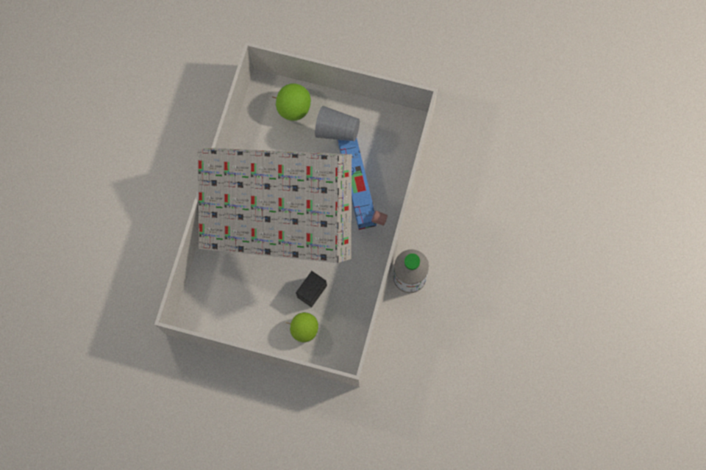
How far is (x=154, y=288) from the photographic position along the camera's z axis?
216.6 centimetres

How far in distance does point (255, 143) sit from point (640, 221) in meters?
0.809

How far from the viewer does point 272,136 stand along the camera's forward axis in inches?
88.27

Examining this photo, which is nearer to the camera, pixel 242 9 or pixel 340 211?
pixel 340 211

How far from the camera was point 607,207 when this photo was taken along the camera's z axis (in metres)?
2.194

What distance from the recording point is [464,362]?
2117 mm

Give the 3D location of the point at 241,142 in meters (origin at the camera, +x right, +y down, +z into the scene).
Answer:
(-0.233, -0.194, 2.240)

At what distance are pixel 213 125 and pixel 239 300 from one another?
0.381 metres

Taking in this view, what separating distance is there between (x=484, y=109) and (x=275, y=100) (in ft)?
1.444

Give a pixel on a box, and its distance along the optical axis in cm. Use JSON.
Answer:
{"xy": [359, 186], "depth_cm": 216.2}

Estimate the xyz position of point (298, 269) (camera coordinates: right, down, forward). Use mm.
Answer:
(-111, 69, 2168)

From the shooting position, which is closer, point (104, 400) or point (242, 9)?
point (104, 400)

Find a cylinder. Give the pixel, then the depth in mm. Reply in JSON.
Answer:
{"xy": [379, 218], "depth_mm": 2122}

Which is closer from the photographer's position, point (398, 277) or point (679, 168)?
point (398, 277)

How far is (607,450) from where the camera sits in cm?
206.9

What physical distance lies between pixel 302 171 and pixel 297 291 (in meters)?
0.270

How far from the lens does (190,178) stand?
7.298ft

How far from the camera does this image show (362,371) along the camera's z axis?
2047 mm

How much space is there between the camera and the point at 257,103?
7.420 feet
